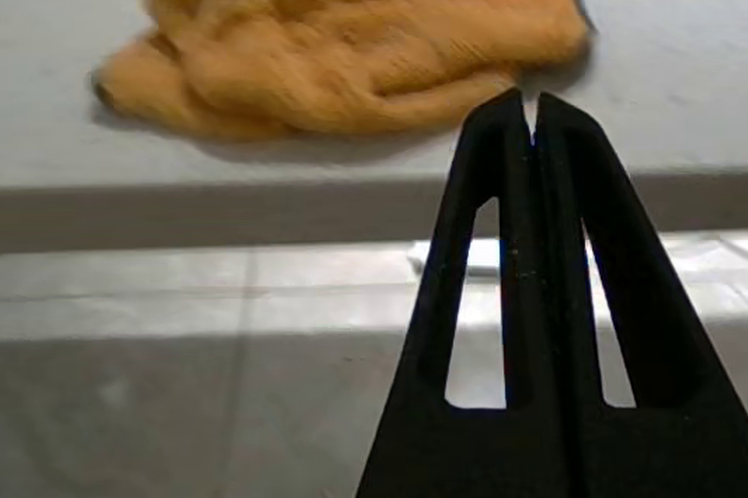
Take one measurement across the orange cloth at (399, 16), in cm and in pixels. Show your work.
True size ~ 17.8 cm
Opposite edges: (153, 18), (579, 16)
Apparent size = sqrt((579 - 153)**2 + (18 - 16)**2) = 426 px
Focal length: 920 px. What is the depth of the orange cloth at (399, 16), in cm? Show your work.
Depth = focal length * true size / apparent size = 920 * 17.8 / 426 = 38.4 cm
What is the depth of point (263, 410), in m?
1.36
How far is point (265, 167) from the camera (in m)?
0.34
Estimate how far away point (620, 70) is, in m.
0.39
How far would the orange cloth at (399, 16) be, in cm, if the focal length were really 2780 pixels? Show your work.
Depth = focal length * true size / apparent size = 2780 * 17.8 / 426 = 116.2 cm
